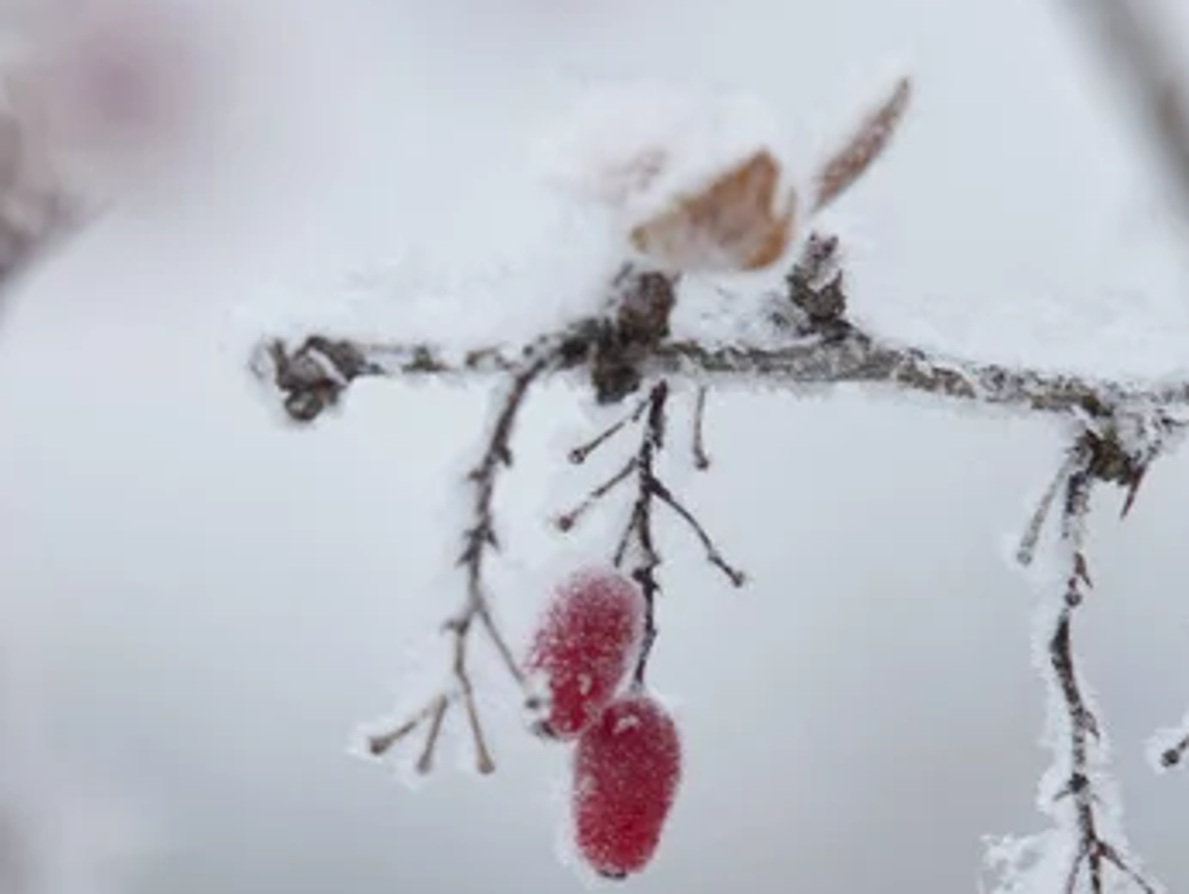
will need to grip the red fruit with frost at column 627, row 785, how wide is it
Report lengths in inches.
Somewhere near 0.2 inches.
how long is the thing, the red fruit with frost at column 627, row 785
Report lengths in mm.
close to 10 millimetres
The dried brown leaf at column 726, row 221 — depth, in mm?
Maybe 168 millimetres.
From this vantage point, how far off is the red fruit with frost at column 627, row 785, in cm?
Around 20.0 centimetres.
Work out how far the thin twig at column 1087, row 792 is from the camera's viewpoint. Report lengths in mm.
The camera is 199 millimetres from the thin twig at column 1087, row 792.
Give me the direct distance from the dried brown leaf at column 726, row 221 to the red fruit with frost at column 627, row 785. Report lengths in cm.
They're about 4.3 centimetres apart.
